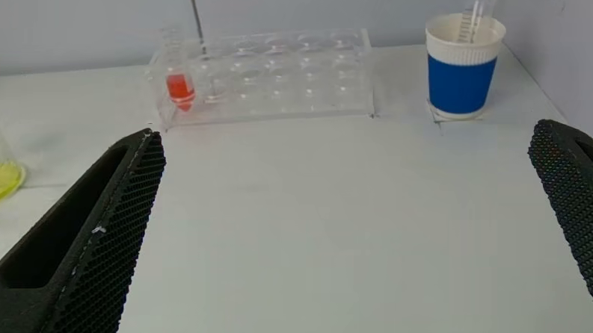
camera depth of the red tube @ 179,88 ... 52.8 cm
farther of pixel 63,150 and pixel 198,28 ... pixel 198,28
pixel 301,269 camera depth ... 37.4 cm
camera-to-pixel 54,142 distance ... 54.8 cm
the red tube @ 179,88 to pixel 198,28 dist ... 18.3 cm
